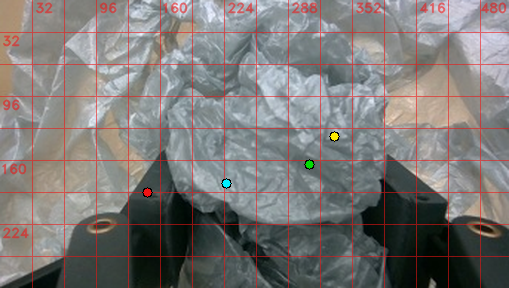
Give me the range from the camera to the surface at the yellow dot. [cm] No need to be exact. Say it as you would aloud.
seven centimetres

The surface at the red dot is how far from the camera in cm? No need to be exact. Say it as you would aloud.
seven centimetres

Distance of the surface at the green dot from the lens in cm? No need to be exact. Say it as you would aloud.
seven centimetres

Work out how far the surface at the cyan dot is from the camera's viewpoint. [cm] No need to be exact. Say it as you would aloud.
seven centimetres

